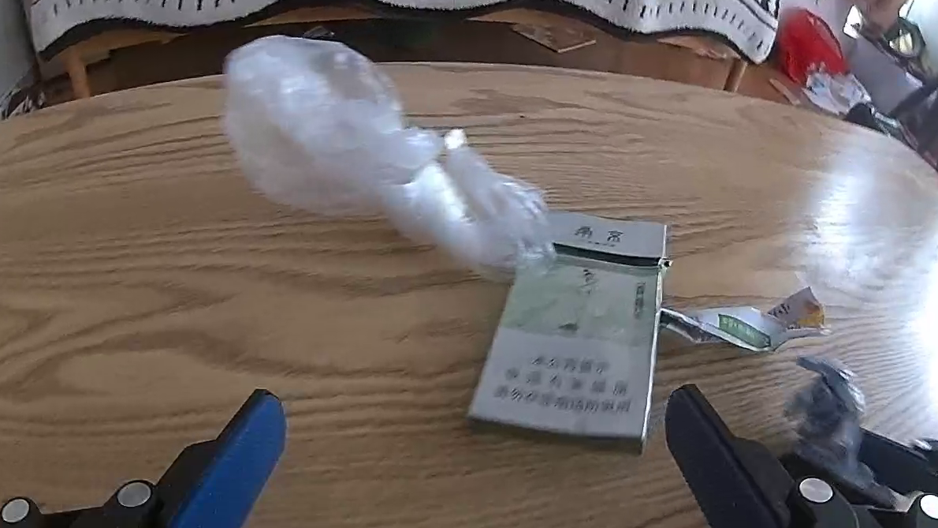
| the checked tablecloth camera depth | checked tablecloth not found |
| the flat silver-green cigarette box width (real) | 5.5cm |
